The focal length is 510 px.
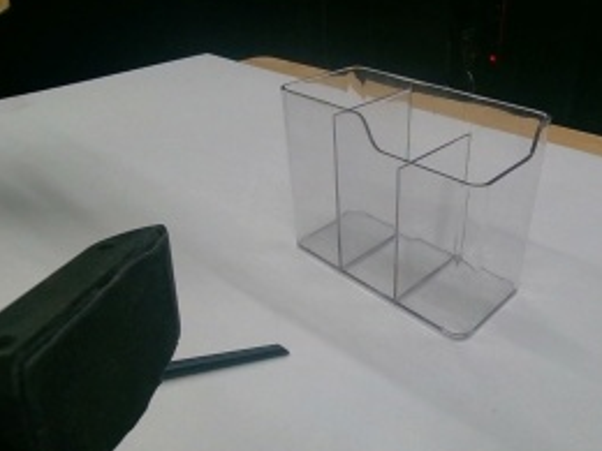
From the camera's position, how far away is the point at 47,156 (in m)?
0.47

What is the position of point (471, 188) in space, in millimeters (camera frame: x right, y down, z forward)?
(68, -15, 195)

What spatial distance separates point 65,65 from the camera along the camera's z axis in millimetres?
1157

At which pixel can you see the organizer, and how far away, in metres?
(417,209), 0.222 metres

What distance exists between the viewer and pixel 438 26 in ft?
4.99

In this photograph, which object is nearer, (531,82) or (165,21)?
(165,21)

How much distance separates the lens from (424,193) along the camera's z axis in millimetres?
214

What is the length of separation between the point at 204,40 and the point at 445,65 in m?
0.76

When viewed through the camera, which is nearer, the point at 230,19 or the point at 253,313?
the point at 253,313

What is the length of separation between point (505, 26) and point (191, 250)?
77.64 inches

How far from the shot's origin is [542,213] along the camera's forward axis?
33.0cm

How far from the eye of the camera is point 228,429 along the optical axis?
8.37 inches

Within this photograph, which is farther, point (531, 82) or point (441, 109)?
point (531, 82)

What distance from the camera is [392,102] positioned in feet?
0.87

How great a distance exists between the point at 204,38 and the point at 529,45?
1.14 metres

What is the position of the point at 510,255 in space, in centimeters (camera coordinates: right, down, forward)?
(10.4, 1.5, 23.8)

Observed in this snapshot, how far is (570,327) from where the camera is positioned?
0.24 m

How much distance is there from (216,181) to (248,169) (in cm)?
3.0
